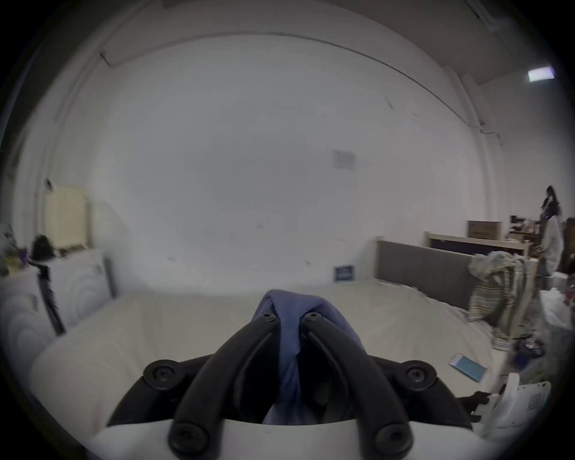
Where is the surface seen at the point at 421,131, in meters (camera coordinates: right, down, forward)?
(1.641, -1.217, 1.428)

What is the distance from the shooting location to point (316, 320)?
0.277 ft

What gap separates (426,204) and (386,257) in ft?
3.21

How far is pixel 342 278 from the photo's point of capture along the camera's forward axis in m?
1.28

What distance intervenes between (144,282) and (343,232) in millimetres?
1582

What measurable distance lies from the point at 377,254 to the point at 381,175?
0.69 metres

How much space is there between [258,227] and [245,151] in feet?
1.77

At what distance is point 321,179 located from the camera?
1.21 m

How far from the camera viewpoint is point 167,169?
969 mm

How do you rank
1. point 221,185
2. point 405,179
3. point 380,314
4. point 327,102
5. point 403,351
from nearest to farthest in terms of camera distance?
point 403,351, point 380,314, point 221,185, point 327,102, point 405,179

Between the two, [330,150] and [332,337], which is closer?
[332,337]

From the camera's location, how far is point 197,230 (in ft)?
3.42

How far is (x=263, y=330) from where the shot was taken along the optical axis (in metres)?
0.08

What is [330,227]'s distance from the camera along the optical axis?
1.24 meters

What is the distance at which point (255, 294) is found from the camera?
108.8 cm

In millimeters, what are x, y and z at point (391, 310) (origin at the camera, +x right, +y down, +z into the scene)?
(534, 409, 711)

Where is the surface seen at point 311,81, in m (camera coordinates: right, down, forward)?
(0.212, -1.346, 1.144)

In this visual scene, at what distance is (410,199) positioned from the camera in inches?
55.25

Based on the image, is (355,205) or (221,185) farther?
(355,205)

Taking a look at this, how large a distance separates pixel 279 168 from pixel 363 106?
1.11 metres

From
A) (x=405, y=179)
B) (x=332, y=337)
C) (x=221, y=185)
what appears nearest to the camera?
(x=332, y=337)

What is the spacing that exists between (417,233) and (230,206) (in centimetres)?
176.9

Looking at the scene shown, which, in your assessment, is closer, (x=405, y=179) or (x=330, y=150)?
(x=330, y=150)
